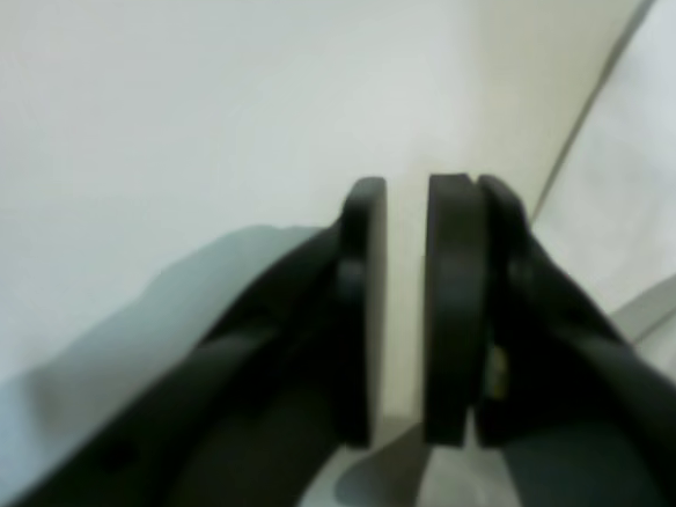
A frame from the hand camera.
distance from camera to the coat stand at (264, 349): No coat stand in view
